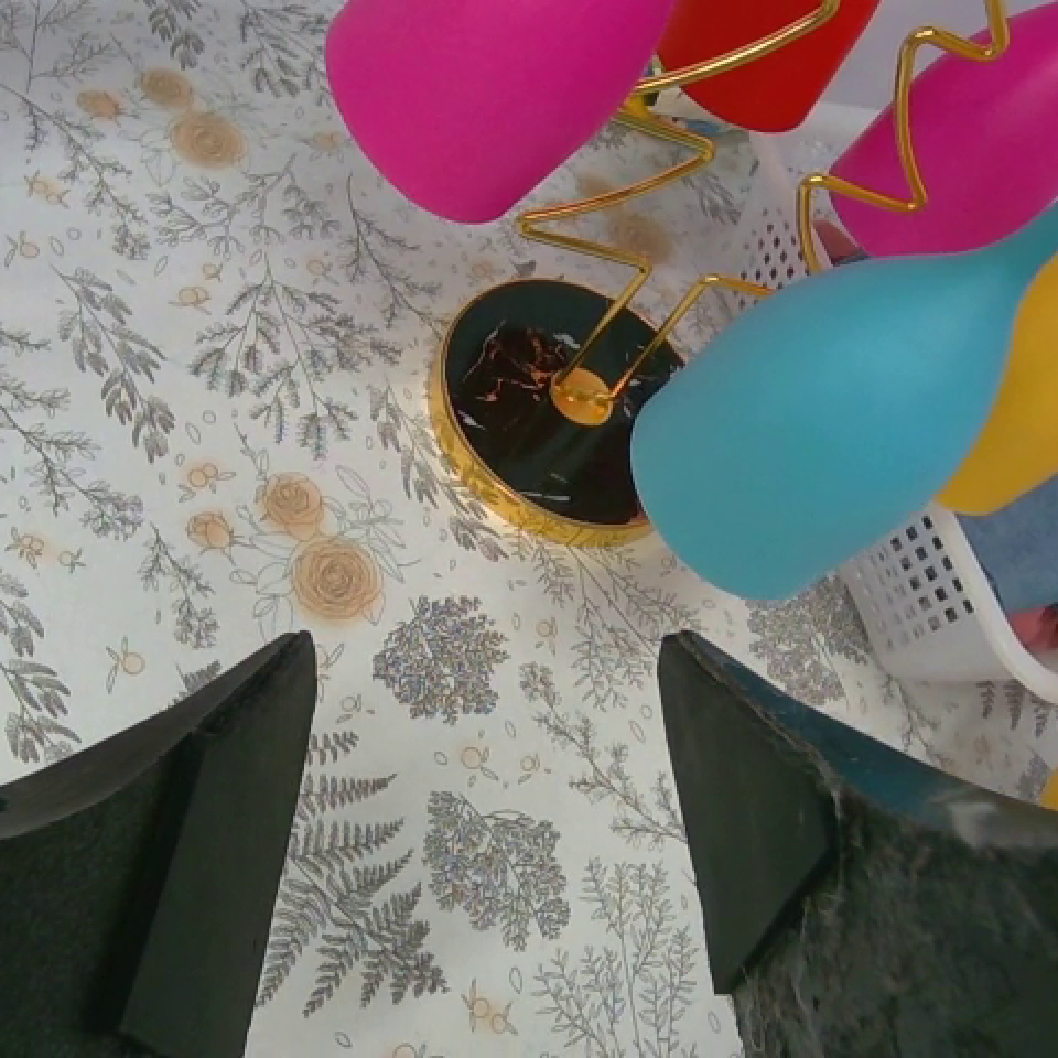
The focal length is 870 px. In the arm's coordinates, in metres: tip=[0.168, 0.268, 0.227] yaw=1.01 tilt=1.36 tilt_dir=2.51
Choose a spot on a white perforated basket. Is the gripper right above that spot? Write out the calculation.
White perforated basket: pixel (922, 594)
Going straight down, the gripper lands at: (314, 832)
Gap right in the image ≈ 0.269 m
Gap up in the image ≈ 0.113 m
Image right, in the arm's axes = (cos(yaw), sin(yaw)) = (cos(1.01), sin(1.01)) = (0.532, 0.847)
Image up, in the arm's axes = (-sin(yaw), cos(yaw)) = (-0.847, 0.532)
Move = gap right · image right + gap up · image up = 0.269 · (0.532, 0.847) + 0.113 · (-0.847, 0.532) = (0.047, 0.288) m
New position = tip + move = (0.168, 0.268) + (0.047, 0.288) = (0.215, 0.556) m
Length of the move = √(0.047² + 0.288²) = 0.292 m
Lined up (within 0.02 m)? 0.292 ≥ 0.02, so no
